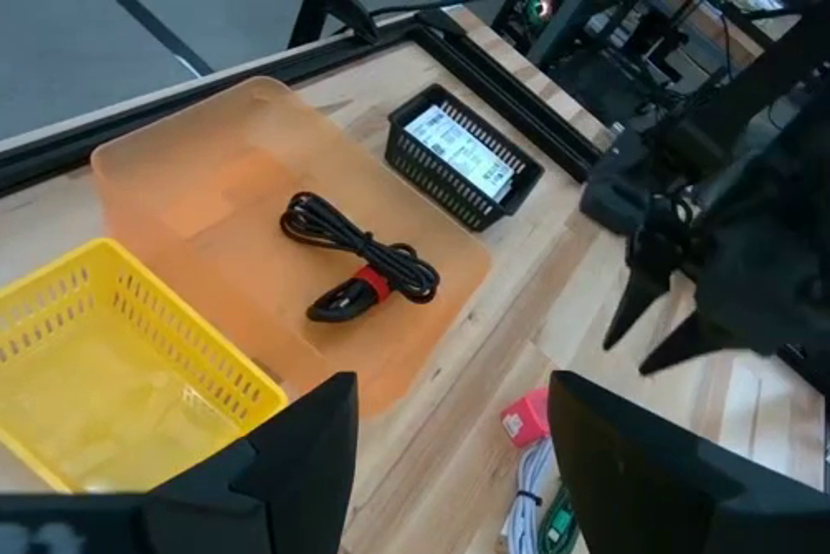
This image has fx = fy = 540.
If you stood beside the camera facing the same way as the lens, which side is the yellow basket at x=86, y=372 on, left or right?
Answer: Left
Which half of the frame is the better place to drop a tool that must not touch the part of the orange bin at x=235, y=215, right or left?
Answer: Right
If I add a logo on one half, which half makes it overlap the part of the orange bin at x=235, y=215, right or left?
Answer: Left
